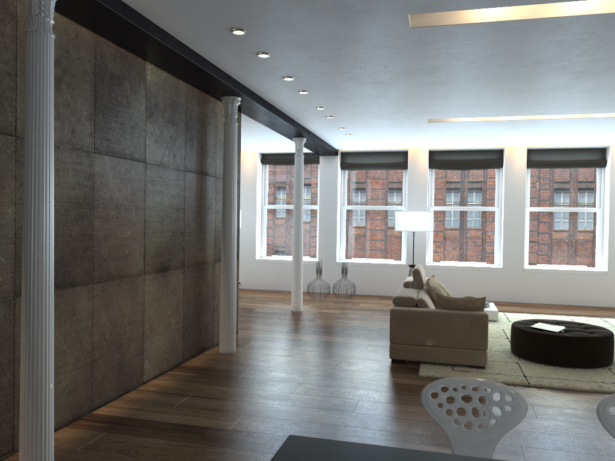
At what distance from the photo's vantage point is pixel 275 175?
11.8 metres

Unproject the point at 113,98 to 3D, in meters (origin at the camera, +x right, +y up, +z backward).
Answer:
(-1.56, 1.07, -4.30)

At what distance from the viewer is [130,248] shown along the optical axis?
4.57m

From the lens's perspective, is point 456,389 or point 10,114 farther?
point 456,389

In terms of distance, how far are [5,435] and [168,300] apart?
2.08m

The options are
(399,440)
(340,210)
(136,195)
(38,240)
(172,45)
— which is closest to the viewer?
(38,240)

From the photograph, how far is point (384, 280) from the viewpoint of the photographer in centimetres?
1090

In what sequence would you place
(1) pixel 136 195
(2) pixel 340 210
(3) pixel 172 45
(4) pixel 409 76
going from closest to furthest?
(3) pixel 172 45 < (1) pixel 136 195 < (4) pixel 409 76 < (2) pixel 340 210

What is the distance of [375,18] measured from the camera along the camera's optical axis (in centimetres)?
390

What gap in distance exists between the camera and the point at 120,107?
4390mm

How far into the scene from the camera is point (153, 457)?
335 centimetres

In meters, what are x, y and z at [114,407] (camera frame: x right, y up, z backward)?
(-1.54, -1.41, -4.24)

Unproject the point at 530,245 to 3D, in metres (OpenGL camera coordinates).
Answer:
(4.39, -0.30, -10.51)

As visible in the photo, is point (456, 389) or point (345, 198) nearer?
point (456, 389)

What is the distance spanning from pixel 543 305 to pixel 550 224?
1.62 m

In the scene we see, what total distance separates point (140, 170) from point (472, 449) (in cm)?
359

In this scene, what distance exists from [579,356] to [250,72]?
14.7ft

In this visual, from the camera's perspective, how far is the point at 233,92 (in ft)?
18.9

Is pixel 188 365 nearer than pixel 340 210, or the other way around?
pixel 188 365

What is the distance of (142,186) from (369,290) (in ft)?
23.0

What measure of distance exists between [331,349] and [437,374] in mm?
1465

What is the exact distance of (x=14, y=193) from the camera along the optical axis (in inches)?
131

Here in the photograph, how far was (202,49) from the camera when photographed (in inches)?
184
